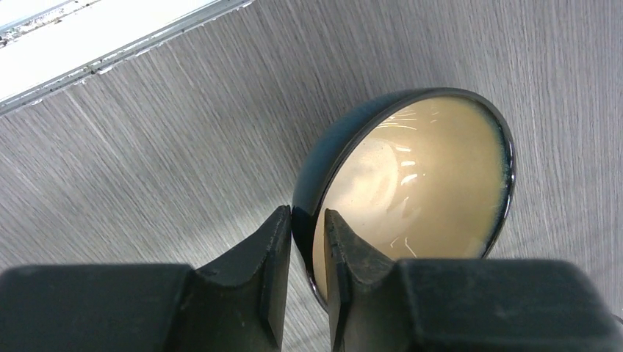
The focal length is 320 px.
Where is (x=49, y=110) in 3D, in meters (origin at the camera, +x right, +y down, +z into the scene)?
(-0.134, -0.035, 0.161)

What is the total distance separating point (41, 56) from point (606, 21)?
34.1 centimetres

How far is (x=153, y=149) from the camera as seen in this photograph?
179mm

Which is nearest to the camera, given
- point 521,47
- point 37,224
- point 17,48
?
point 17,48

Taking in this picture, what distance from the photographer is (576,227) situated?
0.908ft

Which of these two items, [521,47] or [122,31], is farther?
[521,47]

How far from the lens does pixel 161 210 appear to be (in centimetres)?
19.2

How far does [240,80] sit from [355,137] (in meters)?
0.09

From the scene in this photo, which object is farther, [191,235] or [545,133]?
[545,133]

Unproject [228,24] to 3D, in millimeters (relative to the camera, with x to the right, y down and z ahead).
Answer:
(-43, -80, 165)

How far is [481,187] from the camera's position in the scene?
6.70 inches

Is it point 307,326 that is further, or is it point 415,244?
point 307,326

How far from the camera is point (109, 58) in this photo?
0.525 feet

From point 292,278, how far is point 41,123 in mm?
175

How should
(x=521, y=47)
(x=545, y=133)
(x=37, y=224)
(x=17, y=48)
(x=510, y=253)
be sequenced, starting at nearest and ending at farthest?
(x=17, y=48)
(x=37, y=224)
(x=521, y=47)
(x=545, y=133)
(x=510, y=253)

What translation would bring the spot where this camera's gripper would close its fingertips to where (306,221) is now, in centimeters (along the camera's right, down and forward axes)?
(0.1, 0.0, -2.1)

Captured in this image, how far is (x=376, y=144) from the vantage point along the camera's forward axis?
17.1 centimetres

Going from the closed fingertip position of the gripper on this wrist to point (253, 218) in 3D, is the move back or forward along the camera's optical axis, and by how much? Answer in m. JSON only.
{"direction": "forward", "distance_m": 0.057}

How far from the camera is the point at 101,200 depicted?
18.2 centimetres

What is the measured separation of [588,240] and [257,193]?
303 millimetres

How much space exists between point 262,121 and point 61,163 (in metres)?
0.11

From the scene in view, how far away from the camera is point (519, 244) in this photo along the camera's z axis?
26.8 cm

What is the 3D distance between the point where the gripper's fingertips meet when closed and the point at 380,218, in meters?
0.06

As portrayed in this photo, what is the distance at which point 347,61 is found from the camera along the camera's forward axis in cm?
18.5

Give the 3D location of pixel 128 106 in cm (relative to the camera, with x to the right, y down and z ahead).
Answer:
(-9.7, -3.8, 16.8)

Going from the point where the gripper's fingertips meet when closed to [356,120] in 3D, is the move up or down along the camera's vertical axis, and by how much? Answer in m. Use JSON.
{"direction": "up", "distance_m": 0.042}
